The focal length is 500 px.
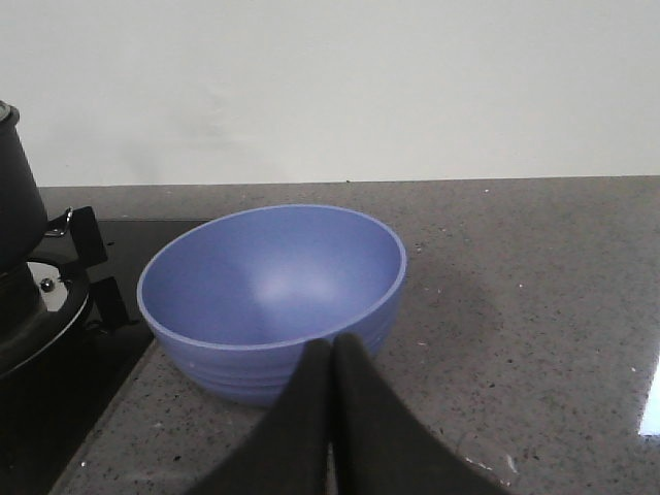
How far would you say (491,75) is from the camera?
0.500 meters

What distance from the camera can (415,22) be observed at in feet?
1.598

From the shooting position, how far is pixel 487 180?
54.4 centimetres

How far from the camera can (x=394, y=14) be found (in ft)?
1.597

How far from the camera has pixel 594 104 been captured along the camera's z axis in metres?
0.499

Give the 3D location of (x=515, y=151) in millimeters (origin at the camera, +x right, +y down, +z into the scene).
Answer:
(190, -90, 532)

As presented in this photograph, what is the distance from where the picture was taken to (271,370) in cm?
23.1

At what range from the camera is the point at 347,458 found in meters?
0.079

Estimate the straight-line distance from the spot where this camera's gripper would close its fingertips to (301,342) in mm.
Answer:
109

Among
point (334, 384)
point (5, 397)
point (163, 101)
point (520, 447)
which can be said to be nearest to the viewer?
point (334, 384)

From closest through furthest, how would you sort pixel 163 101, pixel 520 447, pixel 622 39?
pixel 520 447
pixel 622 39
pixel 163 101

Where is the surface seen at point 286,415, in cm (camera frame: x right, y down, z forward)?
(-0.8, 2.8, 8.0)

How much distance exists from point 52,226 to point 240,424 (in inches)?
8.66

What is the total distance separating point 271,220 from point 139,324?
4.81 inches

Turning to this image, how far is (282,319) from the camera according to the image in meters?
0.336

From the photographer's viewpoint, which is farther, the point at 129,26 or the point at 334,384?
the point at 129,26

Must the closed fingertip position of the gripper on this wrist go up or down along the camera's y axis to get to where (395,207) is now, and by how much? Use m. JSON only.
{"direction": "up", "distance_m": 0.061}

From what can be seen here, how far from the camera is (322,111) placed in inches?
21.35

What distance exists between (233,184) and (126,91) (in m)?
0.152

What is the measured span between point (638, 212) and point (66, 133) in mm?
613

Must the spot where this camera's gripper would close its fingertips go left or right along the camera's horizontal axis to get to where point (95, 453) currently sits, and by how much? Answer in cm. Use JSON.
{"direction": "left", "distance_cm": 12.8}

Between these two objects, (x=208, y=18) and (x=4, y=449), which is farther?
(x=208, y=18)

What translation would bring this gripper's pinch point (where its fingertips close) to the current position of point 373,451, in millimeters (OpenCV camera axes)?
(5, -2, -47)

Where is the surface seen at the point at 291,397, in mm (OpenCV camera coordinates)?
(-7, 27, 86)

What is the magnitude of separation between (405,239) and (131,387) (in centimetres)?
24.9

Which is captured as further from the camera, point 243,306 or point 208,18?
point 208,18

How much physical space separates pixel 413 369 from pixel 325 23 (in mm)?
354
